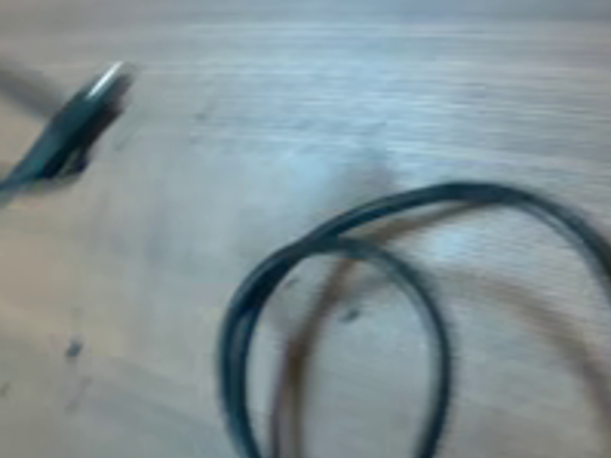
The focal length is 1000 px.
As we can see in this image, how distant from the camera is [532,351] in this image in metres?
0.30

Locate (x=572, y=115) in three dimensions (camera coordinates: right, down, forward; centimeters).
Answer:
(7.7, -3.3, 30.9)

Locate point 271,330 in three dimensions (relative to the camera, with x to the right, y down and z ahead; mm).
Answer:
(-13, 37, 358)

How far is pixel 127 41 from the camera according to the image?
43.5cm

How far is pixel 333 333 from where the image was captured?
343 millimetres

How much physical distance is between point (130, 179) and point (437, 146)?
0.14 metres

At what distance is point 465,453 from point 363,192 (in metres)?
0.10

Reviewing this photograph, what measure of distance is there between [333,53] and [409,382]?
123 millimetres

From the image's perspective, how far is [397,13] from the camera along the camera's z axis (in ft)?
1.16

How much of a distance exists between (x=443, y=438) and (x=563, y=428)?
0.124ft

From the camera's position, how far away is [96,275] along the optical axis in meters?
0.42

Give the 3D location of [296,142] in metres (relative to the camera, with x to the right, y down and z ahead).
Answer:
(-0.004, -0.031, 0.369)

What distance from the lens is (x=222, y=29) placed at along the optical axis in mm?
403

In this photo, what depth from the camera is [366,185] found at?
1.137 feet

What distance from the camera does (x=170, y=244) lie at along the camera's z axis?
396mm

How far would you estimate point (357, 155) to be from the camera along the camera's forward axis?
352 millimetres

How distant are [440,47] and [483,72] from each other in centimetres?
1.9
